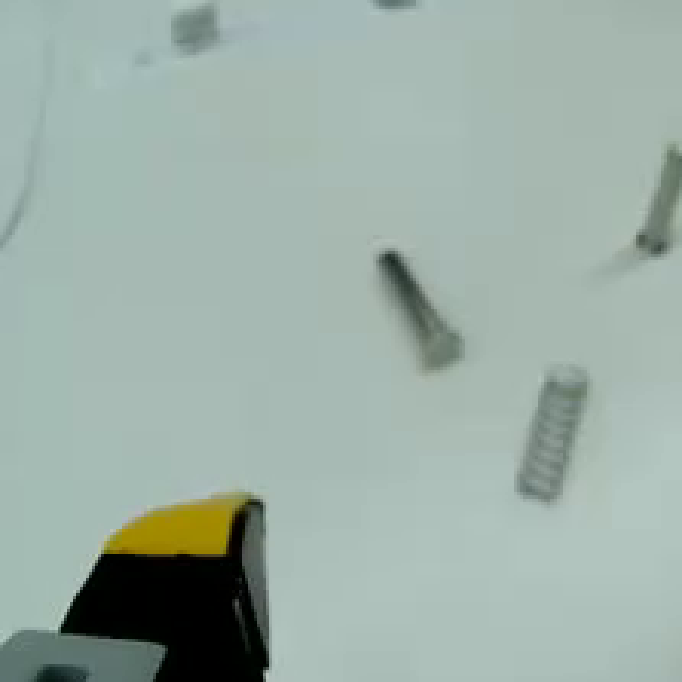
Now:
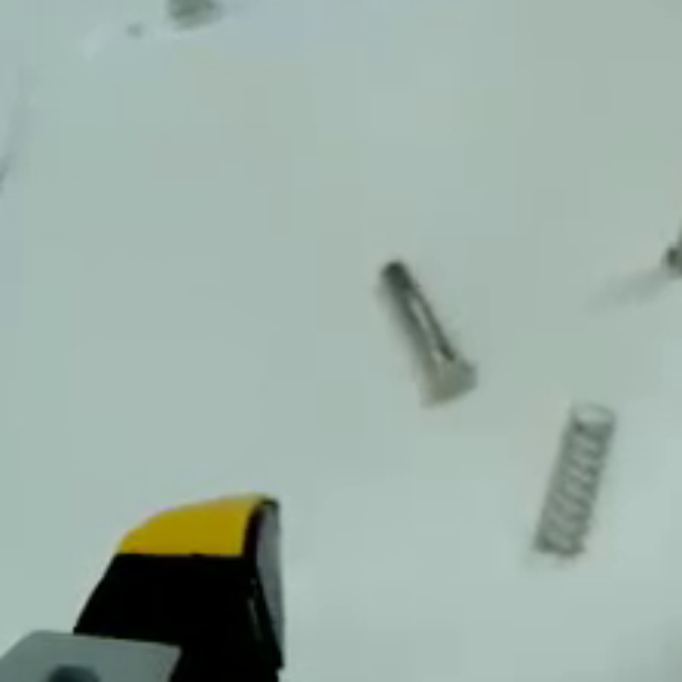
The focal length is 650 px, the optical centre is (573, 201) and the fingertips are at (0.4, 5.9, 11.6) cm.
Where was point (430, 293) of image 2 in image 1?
[421, 276]
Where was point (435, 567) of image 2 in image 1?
[428, 514]
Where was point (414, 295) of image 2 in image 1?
[407, 278]
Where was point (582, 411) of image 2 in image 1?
[558, 372]
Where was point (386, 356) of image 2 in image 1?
[381, 330]
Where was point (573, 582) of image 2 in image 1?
[552, 525]
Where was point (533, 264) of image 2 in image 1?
[514, 249]
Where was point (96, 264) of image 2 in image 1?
[116, 267]
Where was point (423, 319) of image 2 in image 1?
[416, 298]
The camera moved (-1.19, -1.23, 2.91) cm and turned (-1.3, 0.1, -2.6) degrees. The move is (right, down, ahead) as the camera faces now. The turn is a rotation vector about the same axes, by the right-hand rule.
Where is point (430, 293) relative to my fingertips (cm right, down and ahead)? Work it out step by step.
Match in image 1: (421, 276)
Lens distortion: small
Without the rotation = (421, 276) rotated by (1.3, -0.1, 2.6) degrees = (417, 254)
Parallax in y = 254 - 293 = -39 px
Pixels from centre = 254 - 201 = 53 px
Depth = (focal length · move down - pixels from centre · move ahead) / parallax = (650 · (-1.23) - 53 · 2.91) / (-39) = (-799.5 - 154.23) / (-39) = -953.73 / (-39) = 24.5 cm
Right of the camera ≈ -5.5 cm
Down from the camera ≈ 3.6 cm
Offset = (right, down, depth) - fingertips = (-5.5, 3.6, 24.5) - (0.4, 5.9, 11.6) = (-5.9, -2.3, 12.9) cm
Between the fingers? no
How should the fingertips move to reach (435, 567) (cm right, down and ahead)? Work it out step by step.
Match in image 1: (428, 514)
Lens distortion: too large to triangulate
Depth ≈ 16.7 cm
Right of the camera ≈ -4.1 cm
Down from the camera ≈ 10.8 cm
Offset = (right, down, depth) - fingertips = (-4.1, 10.8, 16.7) - (0.4, 5.9, 11.6) = (-4.5, 4.9, 5.1) cm
Between the fingers? no
